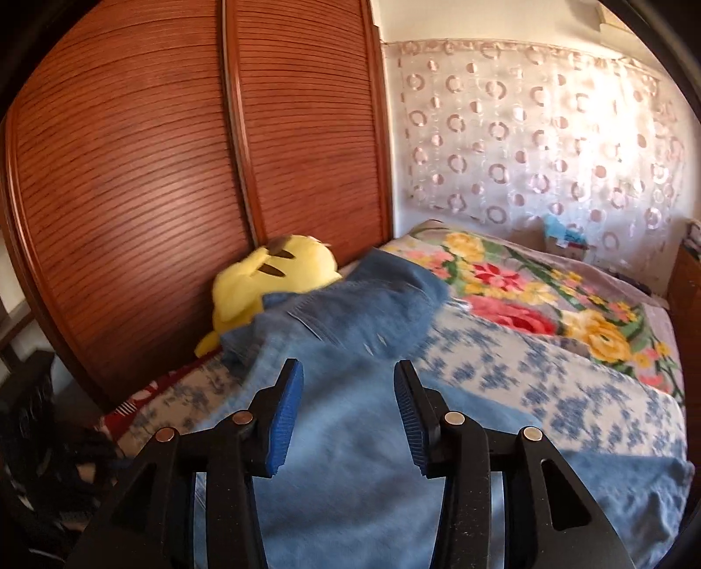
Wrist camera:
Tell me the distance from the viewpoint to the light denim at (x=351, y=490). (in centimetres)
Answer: 17.8
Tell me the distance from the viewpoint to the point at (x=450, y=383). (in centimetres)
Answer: 29.9
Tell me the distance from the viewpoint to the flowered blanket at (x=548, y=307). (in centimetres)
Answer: 78.2
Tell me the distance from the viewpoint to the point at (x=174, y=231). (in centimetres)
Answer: 63.3
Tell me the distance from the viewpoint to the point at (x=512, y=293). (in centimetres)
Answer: 86.4
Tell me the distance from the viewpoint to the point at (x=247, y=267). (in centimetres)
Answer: 70.8
